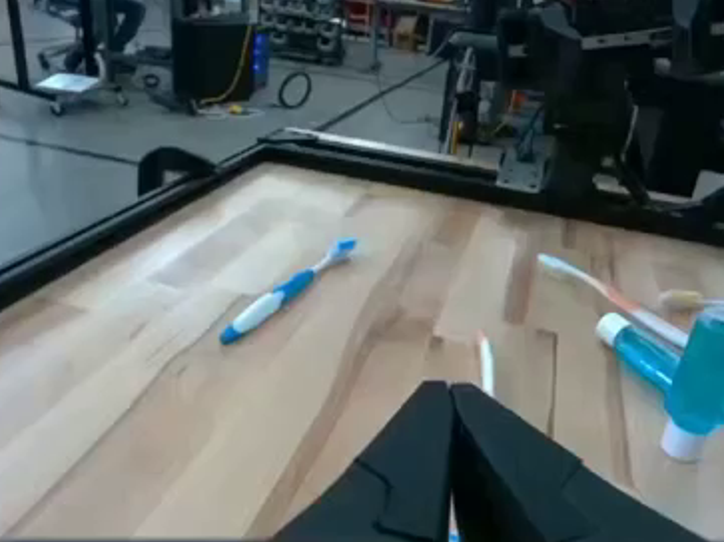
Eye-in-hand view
What depth would a depth sensor at the camera report for the blue toothpaste tube at 711,373? Answer in cm. Roughly is fine.
26 cm
please estimate depth for point 270,285
Answer in cm. Roughly is fine.
38 cm
depth from camera for point 134,339
Answer in cm. Roughly is fine.
33 cm
How far away from the viewer does point 8,126 sit? Answer in cm. Roughly is fine.
268 cm
